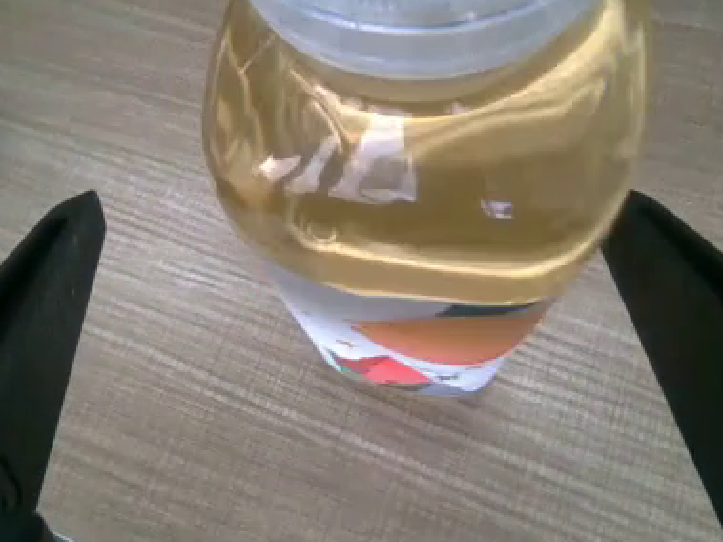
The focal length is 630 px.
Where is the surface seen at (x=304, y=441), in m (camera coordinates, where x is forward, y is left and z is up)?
(0.209, 0.020, -0.056)

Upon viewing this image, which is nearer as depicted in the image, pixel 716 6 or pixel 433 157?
pixel 433 157

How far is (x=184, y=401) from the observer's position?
0.21 meters

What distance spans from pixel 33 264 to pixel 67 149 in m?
0.19

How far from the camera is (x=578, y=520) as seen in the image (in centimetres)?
19.8

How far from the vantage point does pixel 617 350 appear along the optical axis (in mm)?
217

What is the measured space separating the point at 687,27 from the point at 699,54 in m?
0.01

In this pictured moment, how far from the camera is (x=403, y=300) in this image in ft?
0.30

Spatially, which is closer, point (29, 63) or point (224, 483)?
point (224, 483)

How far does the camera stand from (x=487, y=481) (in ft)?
0.67

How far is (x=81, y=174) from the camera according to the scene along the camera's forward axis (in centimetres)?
24.9

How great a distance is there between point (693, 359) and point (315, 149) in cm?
6.3

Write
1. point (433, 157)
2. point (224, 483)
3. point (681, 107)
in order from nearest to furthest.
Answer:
1. point (433, 157)
2. point (224, 483)
3. point (681, 107)

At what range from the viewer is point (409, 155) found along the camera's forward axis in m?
0.07

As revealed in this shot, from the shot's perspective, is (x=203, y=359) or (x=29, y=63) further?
(x=29, y=63)

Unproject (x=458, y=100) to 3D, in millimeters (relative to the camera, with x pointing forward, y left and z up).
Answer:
(68, -10, 18)

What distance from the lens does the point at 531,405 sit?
0.21 metres

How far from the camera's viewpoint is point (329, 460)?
0.677 ft

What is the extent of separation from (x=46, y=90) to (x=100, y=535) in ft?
0.63

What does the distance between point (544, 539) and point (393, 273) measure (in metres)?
0.15

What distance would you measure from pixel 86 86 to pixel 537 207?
0.822 ft

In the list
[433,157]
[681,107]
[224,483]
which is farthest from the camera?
[681,107]

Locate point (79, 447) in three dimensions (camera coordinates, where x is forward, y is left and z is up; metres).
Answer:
(0.210, 0.098, -0.061)
